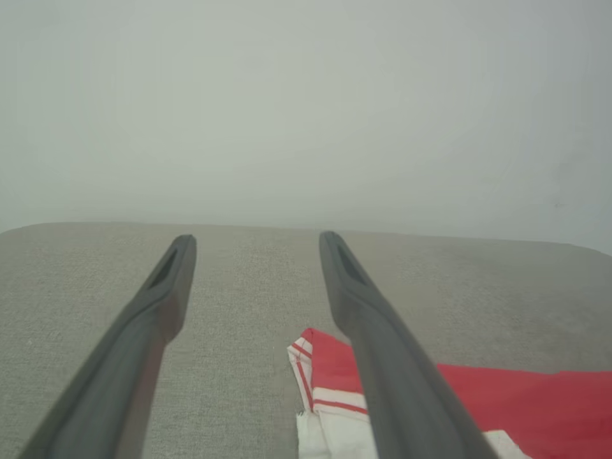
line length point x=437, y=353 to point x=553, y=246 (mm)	435
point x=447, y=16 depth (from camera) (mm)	580
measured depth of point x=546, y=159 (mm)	750
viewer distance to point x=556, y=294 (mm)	450
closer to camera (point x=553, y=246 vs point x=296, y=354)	point x=296, y=354
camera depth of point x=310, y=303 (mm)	360
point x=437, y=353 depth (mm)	324
